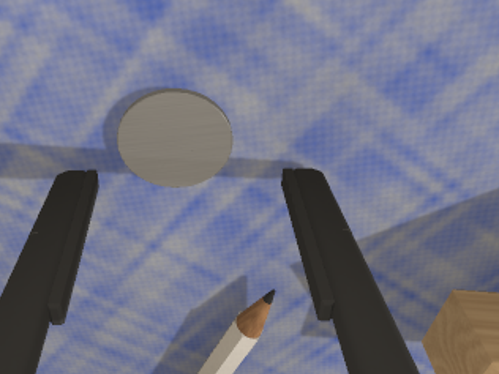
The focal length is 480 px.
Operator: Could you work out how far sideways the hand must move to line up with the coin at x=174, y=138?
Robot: left: 0.3 cm
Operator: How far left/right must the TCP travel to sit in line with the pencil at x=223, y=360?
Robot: right: 0.8 cm
